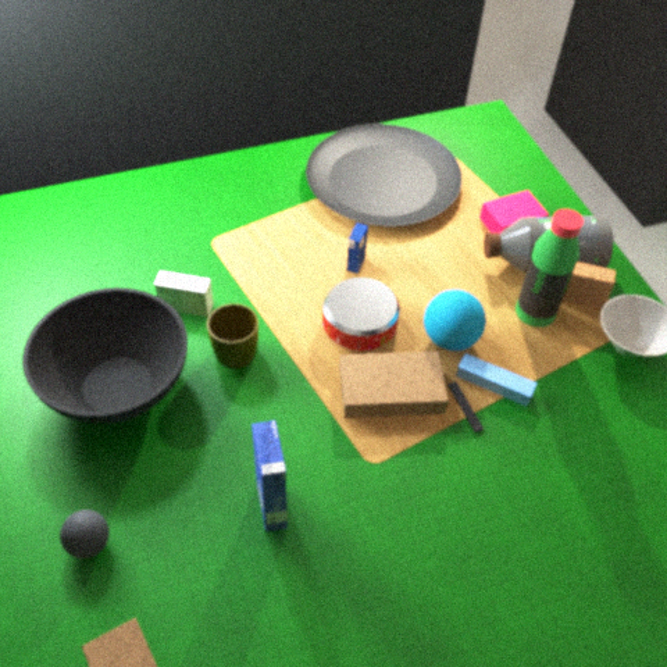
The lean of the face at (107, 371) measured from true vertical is 90°.
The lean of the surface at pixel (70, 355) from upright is 41°.
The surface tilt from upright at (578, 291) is 0°.
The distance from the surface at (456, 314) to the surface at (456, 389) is 80 millimetres.
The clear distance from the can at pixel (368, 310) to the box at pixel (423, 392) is 19 millimetres.
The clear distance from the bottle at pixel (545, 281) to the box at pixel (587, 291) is 6 millimetres.
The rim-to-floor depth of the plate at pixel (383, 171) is 13 millimetres.
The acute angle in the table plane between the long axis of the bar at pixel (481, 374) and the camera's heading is 65°.
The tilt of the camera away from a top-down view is 39°.
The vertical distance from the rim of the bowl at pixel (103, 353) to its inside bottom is 64 millimetres.
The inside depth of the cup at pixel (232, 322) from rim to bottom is 44 millimetres.
